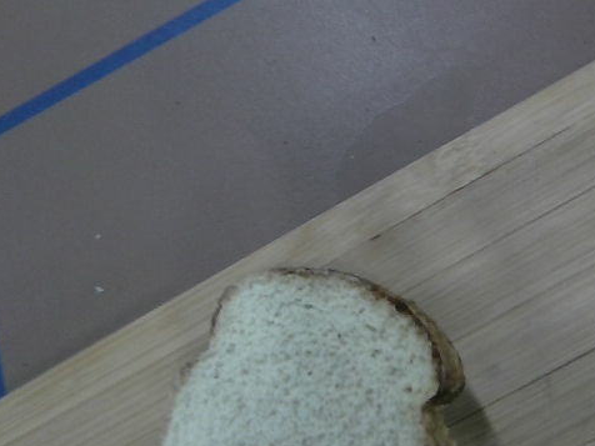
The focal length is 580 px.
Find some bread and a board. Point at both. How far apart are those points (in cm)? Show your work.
Bread: at (325, 377), depth: about 16.1 cm
Board: at (583, 240), depth: about 19.3 cm
Offset in the image plane: about 9.1 cm
Depth offset = 19.3 - 16.1 = 3.2 cm
Total distance = sqrt(offset in the image plane^2 + depth offset^2) = sqrt(9.1^2 + 3.2^2) = 9.6 cm
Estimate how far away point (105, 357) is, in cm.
22.5
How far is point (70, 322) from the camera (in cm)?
25.5
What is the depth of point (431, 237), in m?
0.20
